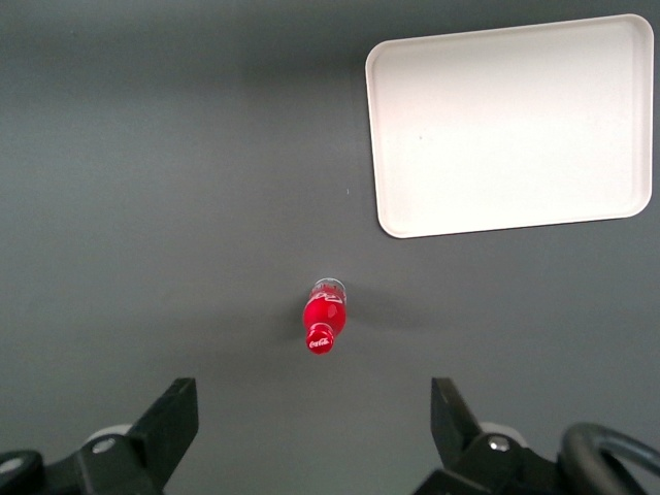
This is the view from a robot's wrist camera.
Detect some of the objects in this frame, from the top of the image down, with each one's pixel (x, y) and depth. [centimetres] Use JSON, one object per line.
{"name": "white rectangular tray", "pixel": [543, 124], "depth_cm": 54.8}
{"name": "red coca-cola bottle", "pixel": [325, 311], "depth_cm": 45.5}

